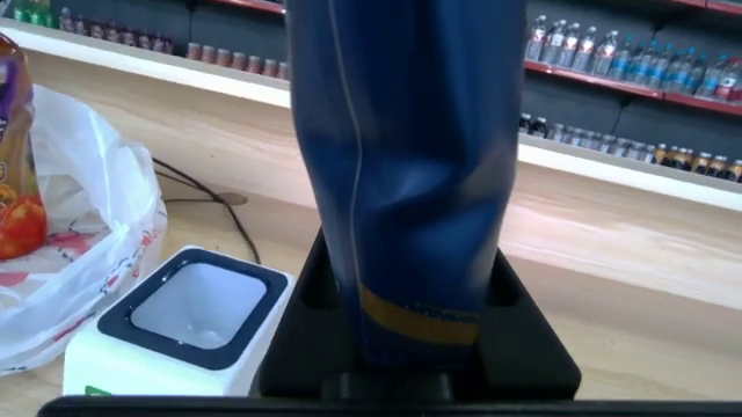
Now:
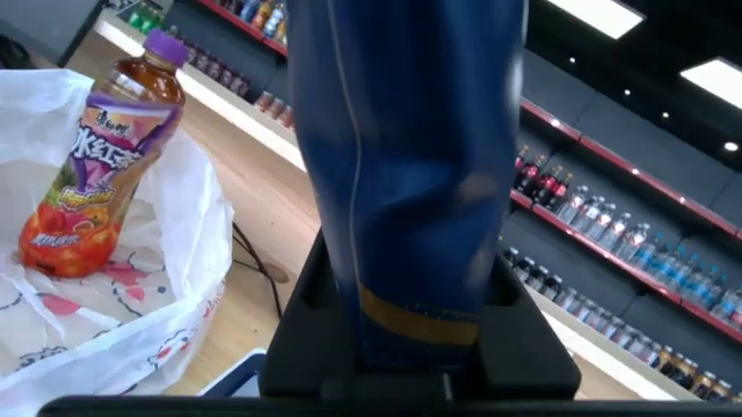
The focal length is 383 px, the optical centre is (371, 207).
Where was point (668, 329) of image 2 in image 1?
[658, 128]
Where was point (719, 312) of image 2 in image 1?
[703, 92]
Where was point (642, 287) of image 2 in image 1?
[626, 97]
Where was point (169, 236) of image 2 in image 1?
[95, 193]
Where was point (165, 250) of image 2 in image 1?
[97, 206]
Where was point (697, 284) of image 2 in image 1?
[677, 73]
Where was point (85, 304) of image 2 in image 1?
[33, 271]
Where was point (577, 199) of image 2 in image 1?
[539, 32]
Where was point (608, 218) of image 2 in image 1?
[574, 40]
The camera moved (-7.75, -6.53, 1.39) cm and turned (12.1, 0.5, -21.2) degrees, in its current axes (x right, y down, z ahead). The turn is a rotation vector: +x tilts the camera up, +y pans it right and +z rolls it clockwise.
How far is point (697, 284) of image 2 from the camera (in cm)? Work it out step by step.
In image 1: (677, 73)
Lens distortion: small
With the camera's turn undone = (677, 73) rotated by (-12.1, -0.5, 21.2) degrees = (678, 271)
Disparity in x = 678 - 697 = -19 px
Pixels from centre = 678 - 371 = 307 px
Depth = (focal length * move right - pixels from centre * move ahead) / disparity = (383 * (-7.75) - 307 * 1.39) / (-19) = (-2968.25 - 426.73) / (-19) = -3394.98 / (-19) = 178.7 cm
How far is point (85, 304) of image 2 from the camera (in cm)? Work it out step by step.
In image 1: (33, 271)
Lens distortion: small
With the camera's turn undone = (33, 271) rotated by (-12.1, -0.5, 21.2) degrees = (4, 222)
Disparity in y = 222 - 304 = -82 px
Pixels from centre = 222 - 207 = 15 px
Depth = (focal length * move down - pixels from centre * move ahead) / disparity = (383 * (-6.53) - 15 * 1.39) / (-82) = (-2500.99 - 20.85) / (-82) = -2521.84 / (-82) = 30.8 cm
